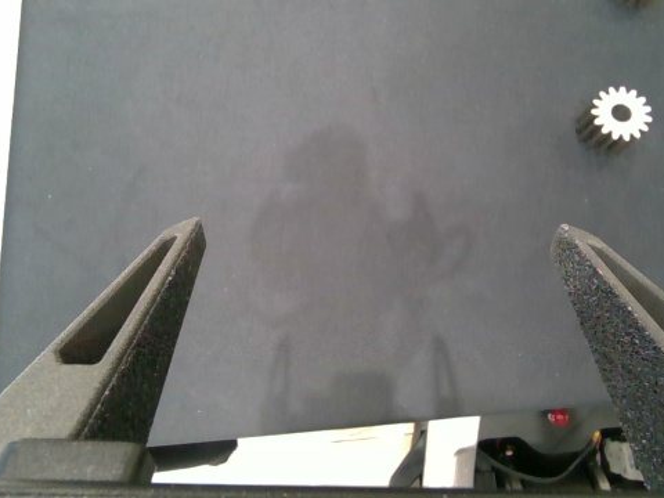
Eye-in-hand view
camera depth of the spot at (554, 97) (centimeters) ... 34.8
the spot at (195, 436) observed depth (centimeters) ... 30.9
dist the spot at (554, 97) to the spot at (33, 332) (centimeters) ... 43.2
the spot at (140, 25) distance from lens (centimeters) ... 38.1
